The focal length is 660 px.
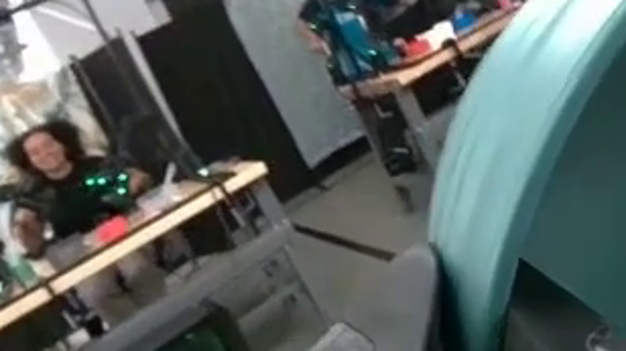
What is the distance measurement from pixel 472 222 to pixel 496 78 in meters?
0.027

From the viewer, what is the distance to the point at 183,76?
455.5cm

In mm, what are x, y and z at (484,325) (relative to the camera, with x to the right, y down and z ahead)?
(21, 18, 79)

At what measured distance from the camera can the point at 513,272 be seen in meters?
0.077

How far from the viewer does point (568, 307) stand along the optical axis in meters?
0.076

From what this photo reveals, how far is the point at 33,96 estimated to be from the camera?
382.5cm

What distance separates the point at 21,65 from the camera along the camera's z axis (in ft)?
13.354

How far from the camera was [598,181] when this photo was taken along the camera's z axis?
5.18 inches

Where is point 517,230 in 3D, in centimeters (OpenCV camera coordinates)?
(2.5, 0.7, 7.8)

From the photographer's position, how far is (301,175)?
4.722 metres

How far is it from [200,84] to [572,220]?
14.987ft

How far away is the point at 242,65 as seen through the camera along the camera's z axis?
15.255 ft

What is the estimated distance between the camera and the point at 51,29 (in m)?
4.154

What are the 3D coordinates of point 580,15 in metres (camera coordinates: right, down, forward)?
(0.036, -0.022, 0.084)
